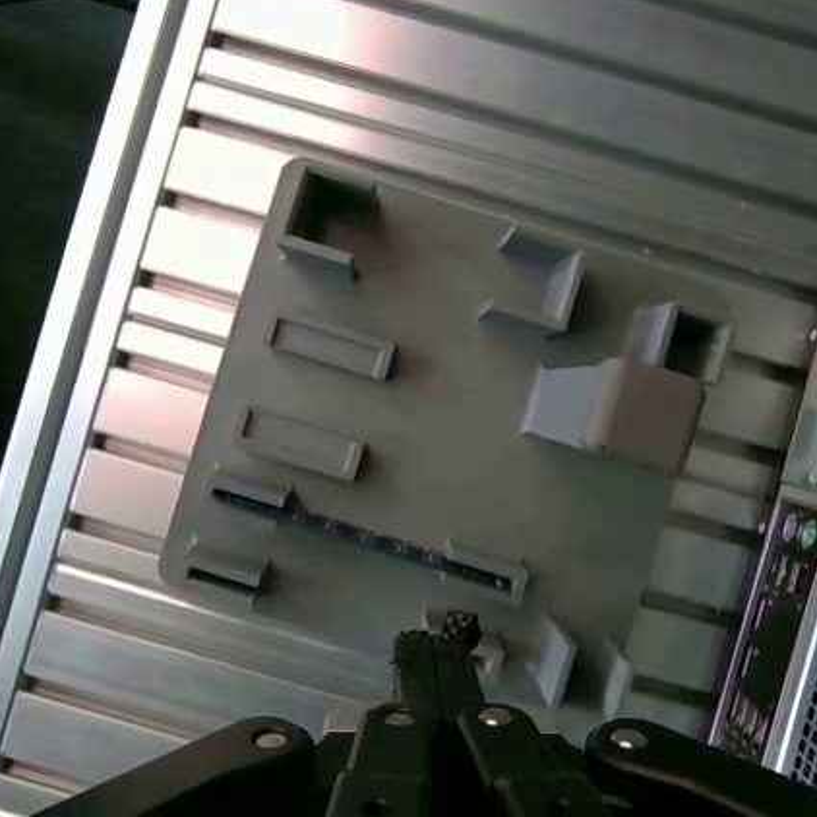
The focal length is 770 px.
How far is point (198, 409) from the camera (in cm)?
36.1
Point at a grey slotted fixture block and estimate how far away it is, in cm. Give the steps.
Position in the image: (624, 409)
Endpoints: (601, 451), (626, 359)
Apparent size = √((626 − 601)² + (451 − 359)²) = 95 px
True size ≈ 2.7 cm
Distance = focal length × true size / apparent size = 770 × 2.7 / 95 = 21.9 cm
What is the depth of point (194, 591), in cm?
33.2
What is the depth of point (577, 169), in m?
0.365
